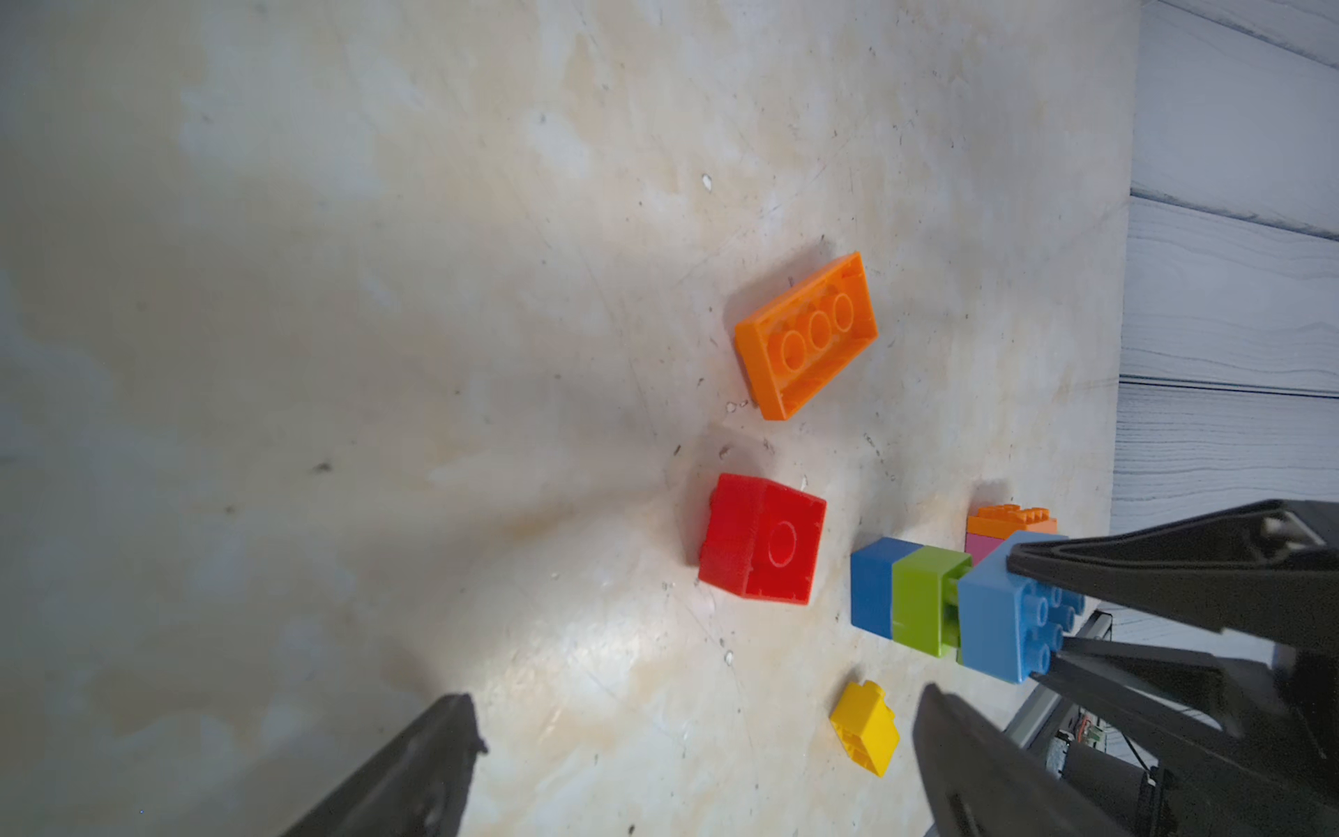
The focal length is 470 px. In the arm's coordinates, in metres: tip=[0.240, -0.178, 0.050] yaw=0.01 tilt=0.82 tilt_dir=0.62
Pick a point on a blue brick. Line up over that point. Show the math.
Blue brick: at (872, 562)
Where the gripper would land: (591, 643)
Offset right in the picture ≈ 0.125 m
Offset up in the picture ≈ -0.001 m
Picture right, in the arm's axes = (cos(yaw), sin(yaw)) = (cos(0.01), sin(0.01)) = (1.000, 0.010)
Picture up, in the arm's axes = (-sin(yaw), cos(yaw)) = (-0.010, 1.000)
Move = offset right × picture right + offset up × picture up = 0.125 × (1.000, 0.010) + (-0.001) × (-0.010, 1.000) = (0.125, 0.000) m
Target = tip + move = (0.240, -0.178) + (0.125, 0.000) = (0.365, -0.178) m
Length of the move = √(0.125² + 0.000²) = 0.125 m
Lined up to begin with (within 0.02 m)? 0.125 ≥ 0.02, so no
